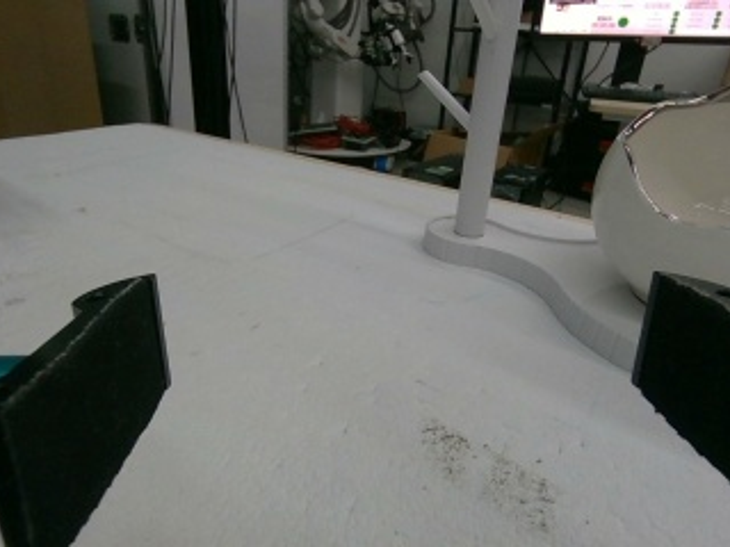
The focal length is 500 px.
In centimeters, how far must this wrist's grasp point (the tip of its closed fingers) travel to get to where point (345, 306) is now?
15.2

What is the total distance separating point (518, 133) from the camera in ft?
8.760

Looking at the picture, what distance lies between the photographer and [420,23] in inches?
120.79

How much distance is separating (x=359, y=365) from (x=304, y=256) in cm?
11.9

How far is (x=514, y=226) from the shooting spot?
389mm

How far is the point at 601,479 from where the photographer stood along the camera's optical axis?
0.552 ft

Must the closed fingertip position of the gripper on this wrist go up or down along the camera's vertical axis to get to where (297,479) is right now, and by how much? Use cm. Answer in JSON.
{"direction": "down", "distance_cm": 6.1}

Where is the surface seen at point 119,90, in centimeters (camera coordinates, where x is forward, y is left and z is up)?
(232.7, 117.9, 88.4)

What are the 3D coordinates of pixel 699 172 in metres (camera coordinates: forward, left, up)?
(0.278, -0.184, 0.056)

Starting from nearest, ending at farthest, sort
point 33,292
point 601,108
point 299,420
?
1. point 299,420
2. point 33,292
3. point 601,108

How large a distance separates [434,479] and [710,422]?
10.0 cm

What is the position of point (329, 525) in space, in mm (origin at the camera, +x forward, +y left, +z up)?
(146, 11, -75)

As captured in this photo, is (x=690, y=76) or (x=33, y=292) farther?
(x=690, y=76)

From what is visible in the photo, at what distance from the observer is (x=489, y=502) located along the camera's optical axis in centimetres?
15.7

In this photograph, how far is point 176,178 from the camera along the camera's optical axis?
1.524ft

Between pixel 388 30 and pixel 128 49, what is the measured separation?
140.9 cm

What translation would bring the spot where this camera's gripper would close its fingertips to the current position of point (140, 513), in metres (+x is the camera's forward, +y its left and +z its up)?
(0.032, 0.072, -0.065)

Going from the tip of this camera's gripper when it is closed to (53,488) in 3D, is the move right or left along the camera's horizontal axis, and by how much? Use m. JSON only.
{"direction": "left", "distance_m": 0.041}

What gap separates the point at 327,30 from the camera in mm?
2747

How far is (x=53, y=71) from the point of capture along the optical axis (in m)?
1.791

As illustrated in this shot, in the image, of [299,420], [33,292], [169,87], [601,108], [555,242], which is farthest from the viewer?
[169,87]

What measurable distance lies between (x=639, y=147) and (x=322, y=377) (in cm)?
20.6

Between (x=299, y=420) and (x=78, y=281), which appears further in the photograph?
(x=78, y=281)

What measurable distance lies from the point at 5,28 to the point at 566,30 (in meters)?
1.860

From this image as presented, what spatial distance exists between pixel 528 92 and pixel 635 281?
2.840 metres

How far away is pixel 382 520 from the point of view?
149mm

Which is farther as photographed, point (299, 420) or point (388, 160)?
point (388, 160)
